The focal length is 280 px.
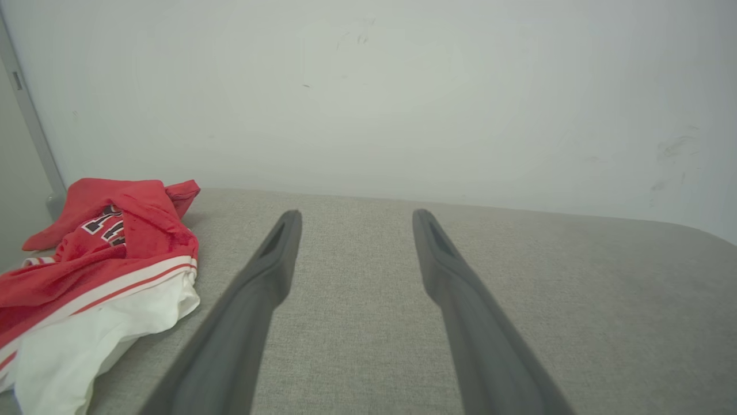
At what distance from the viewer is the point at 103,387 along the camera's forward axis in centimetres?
18.7

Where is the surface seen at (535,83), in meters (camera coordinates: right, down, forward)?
(0.344, -0.234, 0.566)

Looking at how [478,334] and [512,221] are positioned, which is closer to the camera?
[478,334]

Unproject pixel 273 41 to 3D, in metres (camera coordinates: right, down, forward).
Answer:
(-0.177, -0.301, 0.533)

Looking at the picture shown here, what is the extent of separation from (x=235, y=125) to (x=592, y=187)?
0.839m

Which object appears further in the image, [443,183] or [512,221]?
[443,183]

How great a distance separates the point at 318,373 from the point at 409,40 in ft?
1.812

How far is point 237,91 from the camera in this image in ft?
1.875

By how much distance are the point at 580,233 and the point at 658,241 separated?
0.139 meters

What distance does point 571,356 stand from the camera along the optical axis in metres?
0.236

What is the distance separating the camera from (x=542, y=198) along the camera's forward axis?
0.679 meters

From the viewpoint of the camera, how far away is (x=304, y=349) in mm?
226

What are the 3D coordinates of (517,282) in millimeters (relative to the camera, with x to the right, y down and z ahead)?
(169, 94, 313)

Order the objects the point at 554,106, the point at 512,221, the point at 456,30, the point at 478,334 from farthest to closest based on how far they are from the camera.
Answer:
the point at 554,106 → the point at 456,30 → the point at 512,221 → the point at 478,334

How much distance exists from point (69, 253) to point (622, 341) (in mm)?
521

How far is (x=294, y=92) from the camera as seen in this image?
573 mm

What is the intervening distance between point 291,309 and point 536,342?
22.3cm

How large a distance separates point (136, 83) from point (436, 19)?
24.18 inches

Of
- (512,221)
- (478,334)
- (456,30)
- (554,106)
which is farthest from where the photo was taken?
(554,106)

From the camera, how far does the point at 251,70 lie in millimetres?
554

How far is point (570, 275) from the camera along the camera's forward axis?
331mm

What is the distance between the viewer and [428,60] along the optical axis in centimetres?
54.7

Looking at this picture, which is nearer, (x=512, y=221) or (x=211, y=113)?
(x=512, y=221)
